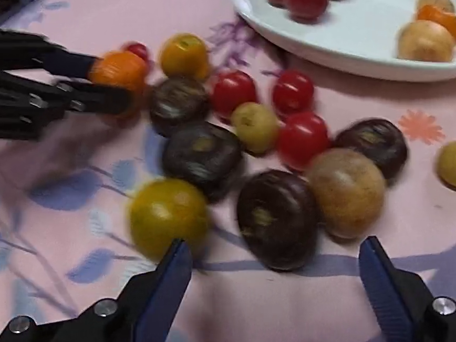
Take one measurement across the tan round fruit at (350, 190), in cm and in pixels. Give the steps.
True span ≈ 3.0 cm
Opposite edges: (318, 203), (384, 178)
Span in pixels = √((384 − 318)² + (203 − 178)²) = 71 px
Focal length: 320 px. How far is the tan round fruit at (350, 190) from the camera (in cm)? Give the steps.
Distance = focal length × true span ÷ span in pixels = 320 × 3.0 ÷ 71 = 13.5 cm
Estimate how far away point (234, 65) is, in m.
0.235
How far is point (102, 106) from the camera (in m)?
0.166
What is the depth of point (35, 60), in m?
0.170
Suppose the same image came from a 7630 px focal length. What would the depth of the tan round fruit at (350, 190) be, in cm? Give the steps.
Distance = focal length × true span ÷ span in pixels = 7630 × 3.0 ÷ 71 = 322.4 cm
